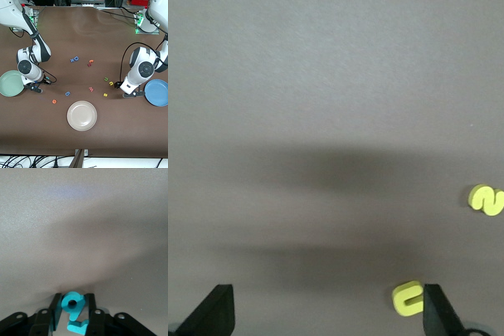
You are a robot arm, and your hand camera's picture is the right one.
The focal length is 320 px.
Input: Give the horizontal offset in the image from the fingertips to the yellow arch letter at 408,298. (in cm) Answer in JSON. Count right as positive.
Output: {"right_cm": 5.5}
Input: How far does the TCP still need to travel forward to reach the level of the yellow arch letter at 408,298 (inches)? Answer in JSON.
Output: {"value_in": 3.0}
